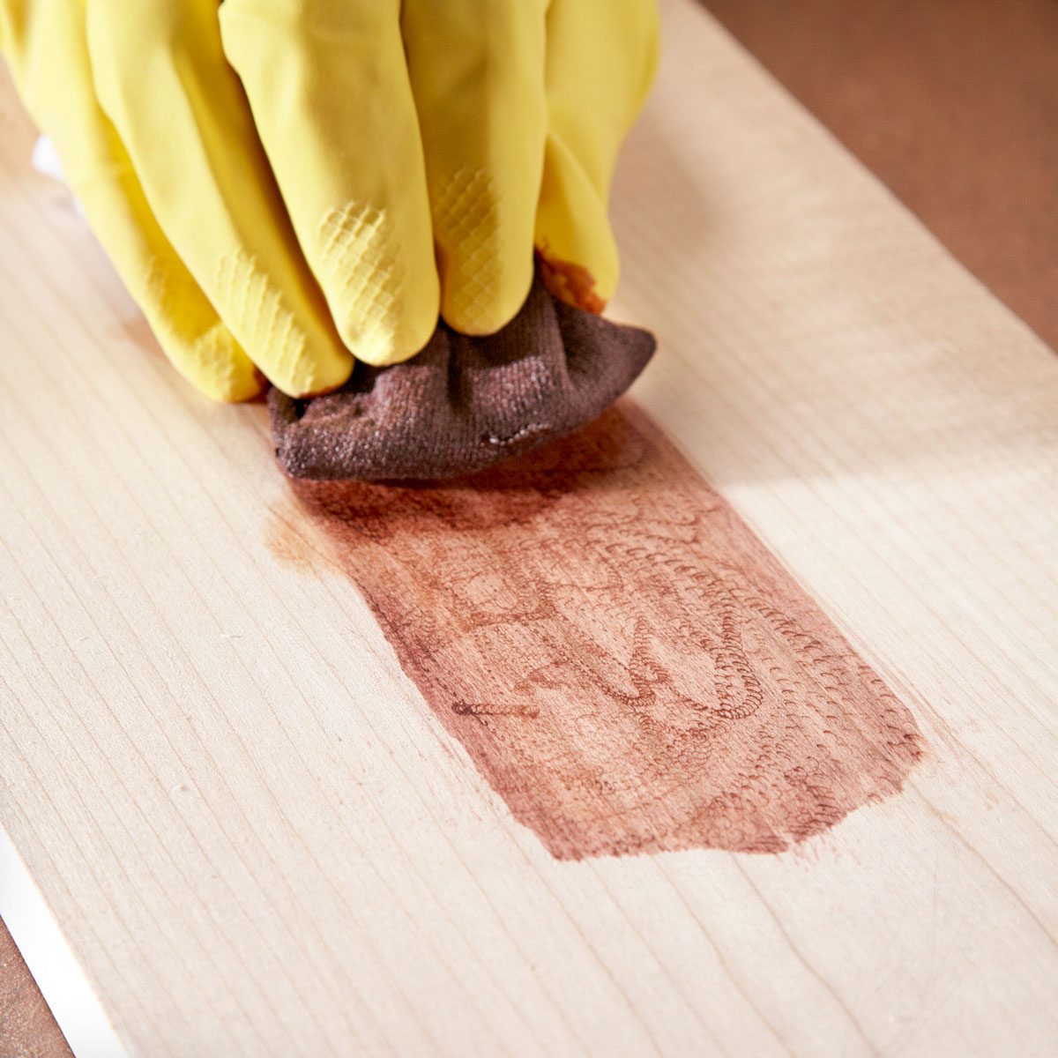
(1) Can u tell how long the brown stain rag is
Use metres.
Solution: 0.090 m.
